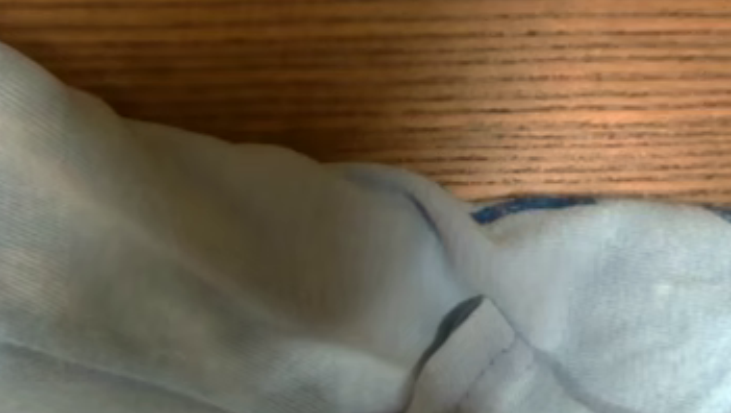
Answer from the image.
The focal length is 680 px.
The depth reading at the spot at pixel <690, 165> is 0.125 meters.
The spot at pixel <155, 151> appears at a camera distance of 0.127 meters.
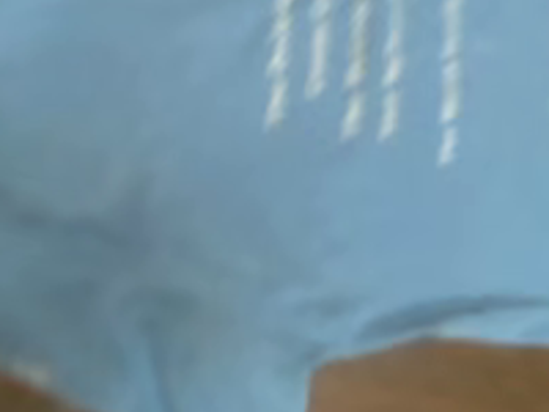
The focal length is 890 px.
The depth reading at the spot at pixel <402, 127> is 0.457 meters.
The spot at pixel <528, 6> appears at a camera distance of 0.463 meters.
